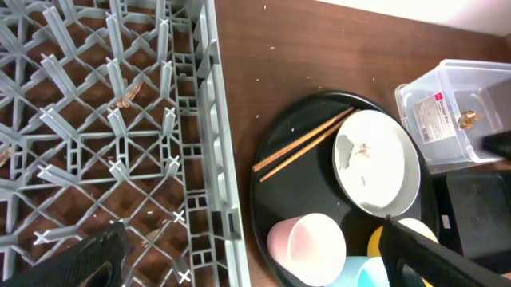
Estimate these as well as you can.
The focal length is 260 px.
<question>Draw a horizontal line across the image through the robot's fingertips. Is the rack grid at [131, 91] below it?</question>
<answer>No.</answer>
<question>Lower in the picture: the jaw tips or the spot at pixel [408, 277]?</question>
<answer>The spot at pixel [408, 277] is lower in the picture.</answer>
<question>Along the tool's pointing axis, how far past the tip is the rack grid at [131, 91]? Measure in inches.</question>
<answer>I'd say 10.3 in.</answer>
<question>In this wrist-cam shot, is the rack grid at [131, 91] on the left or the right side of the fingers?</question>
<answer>Hmm, left.</answer>
